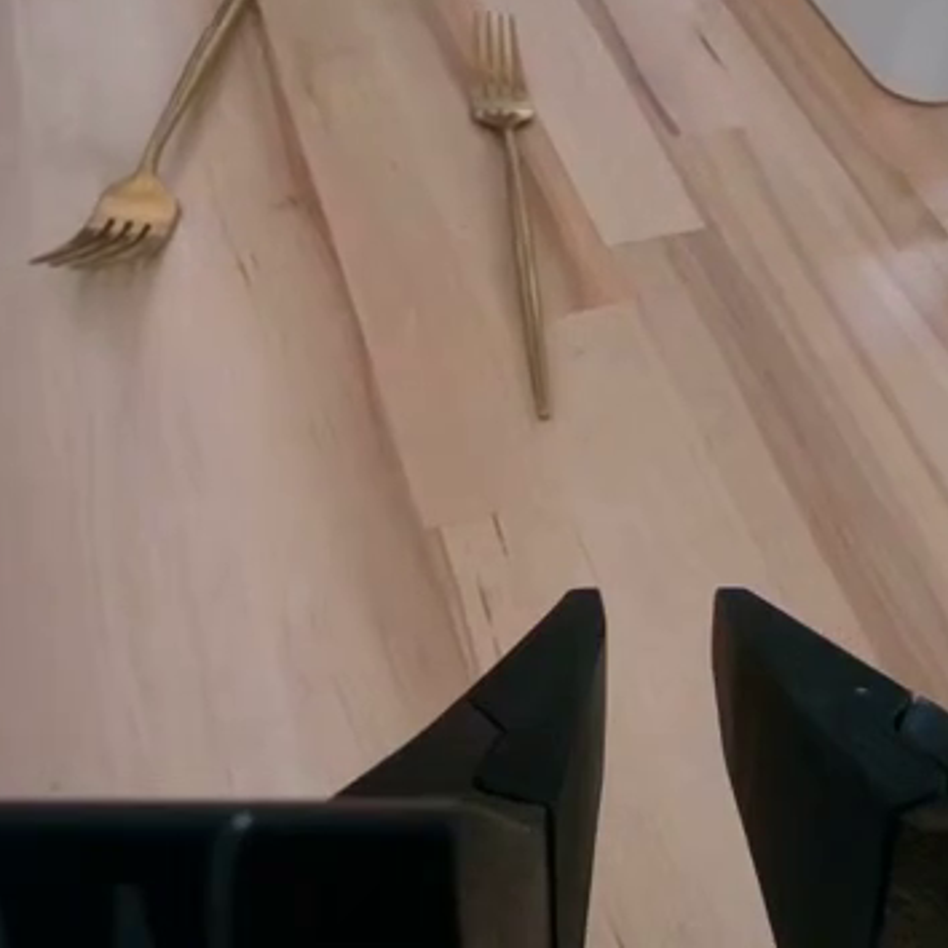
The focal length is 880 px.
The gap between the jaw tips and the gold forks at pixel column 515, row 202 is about 0.246 metres.
